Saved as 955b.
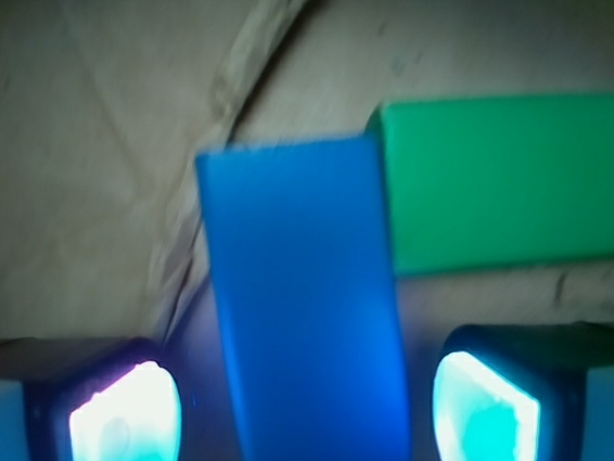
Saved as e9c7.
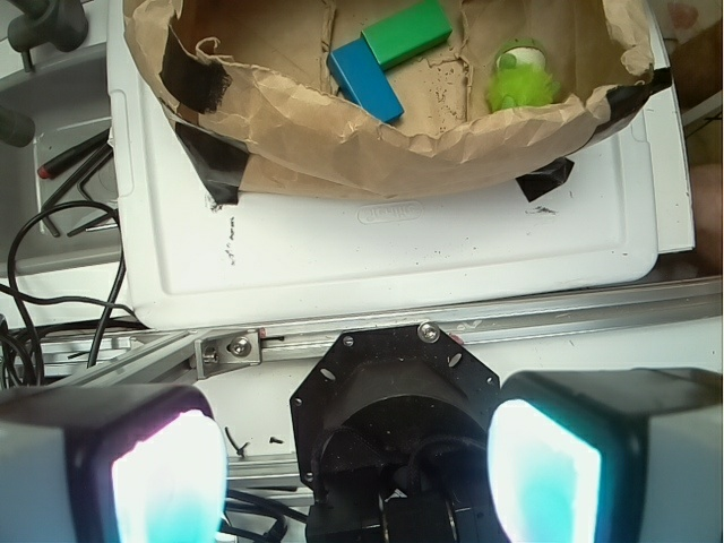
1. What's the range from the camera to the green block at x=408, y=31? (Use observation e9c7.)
262 mm
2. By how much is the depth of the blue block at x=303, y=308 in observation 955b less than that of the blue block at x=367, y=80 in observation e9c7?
196 mm
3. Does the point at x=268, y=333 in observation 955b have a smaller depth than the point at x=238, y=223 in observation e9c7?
yes
